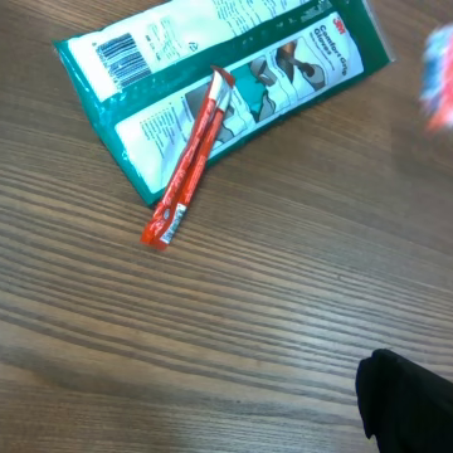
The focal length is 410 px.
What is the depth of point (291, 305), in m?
0.358
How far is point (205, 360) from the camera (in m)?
0.334
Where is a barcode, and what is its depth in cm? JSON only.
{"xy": [117, 52], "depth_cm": 31.1}
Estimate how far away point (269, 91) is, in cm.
34.8
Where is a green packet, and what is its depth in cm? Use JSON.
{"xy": [300, 48], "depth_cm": 35.9}
